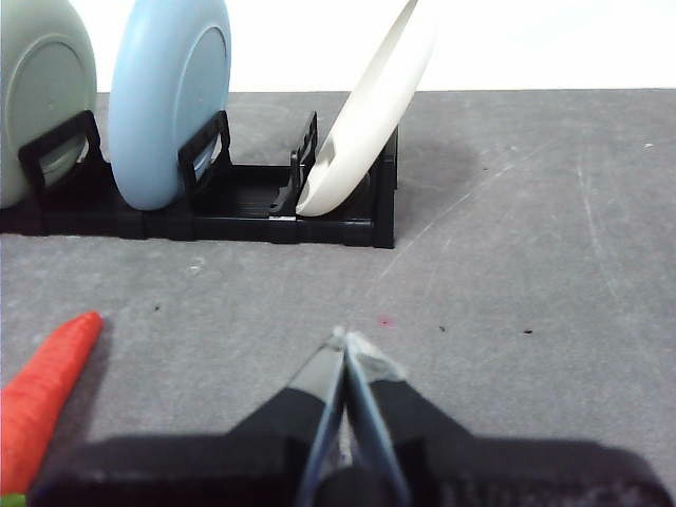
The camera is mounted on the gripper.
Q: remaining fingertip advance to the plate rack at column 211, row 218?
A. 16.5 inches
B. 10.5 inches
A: B.
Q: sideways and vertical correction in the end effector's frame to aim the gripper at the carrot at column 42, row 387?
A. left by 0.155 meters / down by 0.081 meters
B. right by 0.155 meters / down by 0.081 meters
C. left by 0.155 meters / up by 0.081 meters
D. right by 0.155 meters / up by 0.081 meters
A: A.
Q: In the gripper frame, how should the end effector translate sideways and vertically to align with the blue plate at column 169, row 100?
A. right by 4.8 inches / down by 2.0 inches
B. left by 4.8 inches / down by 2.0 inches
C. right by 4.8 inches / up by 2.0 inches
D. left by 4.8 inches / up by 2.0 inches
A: D.
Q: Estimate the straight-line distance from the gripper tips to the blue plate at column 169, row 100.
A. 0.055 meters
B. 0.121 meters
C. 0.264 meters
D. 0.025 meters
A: C.
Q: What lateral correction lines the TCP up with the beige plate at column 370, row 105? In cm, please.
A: Right by 1.5 centimeters
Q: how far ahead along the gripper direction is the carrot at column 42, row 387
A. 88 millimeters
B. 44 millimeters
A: A.
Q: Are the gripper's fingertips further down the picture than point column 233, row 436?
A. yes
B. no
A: B.
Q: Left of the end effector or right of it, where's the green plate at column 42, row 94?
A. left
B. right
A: A.
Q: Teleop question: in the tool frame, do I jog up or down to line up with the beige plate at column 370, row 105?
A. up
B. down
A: A.
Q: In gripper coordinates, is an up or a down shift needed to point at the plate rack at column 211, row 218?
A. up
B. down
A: B.
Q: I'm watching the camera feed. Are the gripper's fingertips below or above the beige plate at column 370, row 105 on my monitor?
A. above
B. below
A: B.
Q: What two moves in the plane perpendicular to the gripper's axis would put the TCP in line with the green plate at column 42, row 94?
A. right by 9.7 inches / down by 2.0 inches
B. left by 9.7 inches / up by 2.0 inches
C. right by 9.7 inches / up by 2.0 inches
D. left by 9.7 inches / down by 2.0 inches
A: B.
